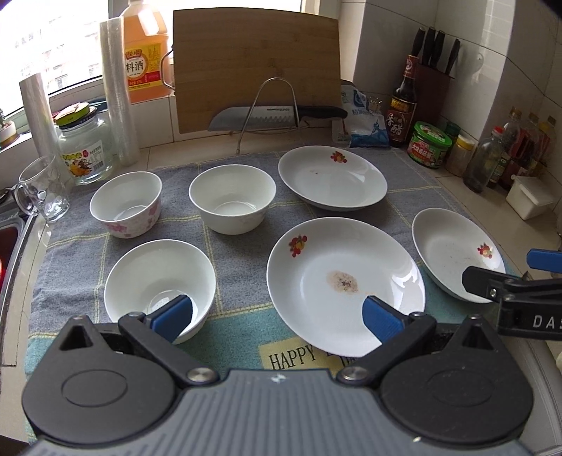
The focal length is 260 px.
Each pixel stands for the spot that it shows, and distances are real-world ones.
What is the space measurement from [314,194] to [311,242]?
116mm

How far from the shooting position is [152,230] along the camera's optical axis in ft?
1.080

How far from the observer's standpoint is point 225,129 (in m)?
0.465

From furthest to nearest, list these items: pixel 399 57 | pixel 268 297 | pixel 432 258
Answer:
pixel 399 57 > pixel 432 258 > pixel 268 297

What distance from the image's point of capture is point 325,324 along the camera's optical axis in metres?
0.255

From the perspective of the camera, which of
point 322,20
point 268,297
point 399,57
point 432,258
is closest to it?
point 268,297

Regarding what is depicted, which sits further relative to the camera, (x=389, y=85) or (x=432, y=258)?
(x=389, y=85)

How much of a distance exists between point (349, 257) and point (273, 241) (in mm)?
99

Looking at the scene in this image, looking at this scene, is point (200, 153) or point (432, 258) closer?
point (432, 258)

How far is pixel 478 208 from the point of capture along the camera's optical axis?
45.4 cm

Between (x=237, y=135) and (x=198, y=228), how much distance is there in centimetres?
30.1

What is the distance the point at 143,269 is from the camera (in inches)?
9.70

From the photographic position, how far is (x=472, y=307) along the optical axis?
27.9cm

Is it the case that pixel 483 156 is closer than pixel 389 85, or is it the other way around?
pixel 483 156

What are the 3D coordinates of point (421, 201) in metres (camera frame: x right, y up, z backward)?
(0.271, 0.064, -0.437)

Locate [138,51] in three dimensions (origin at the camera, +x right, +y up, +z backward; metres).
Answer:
(-0.270, 0.358, -0.358)

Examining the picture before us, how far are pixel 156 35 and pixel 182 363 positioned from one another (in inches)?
21.90

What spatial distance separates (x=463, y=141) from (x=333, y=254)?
0.485m

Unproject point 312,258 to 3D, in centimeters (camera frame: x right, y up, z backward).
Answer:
(4.3, -2.8, -31.5)

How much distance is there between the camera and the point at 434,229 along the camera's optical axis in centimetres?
36.5

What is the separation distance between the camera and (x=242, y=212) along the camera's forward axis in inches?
14.23

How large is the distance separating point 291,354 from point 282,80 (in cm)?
45.3

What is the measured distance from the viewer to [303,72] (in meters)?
0.465
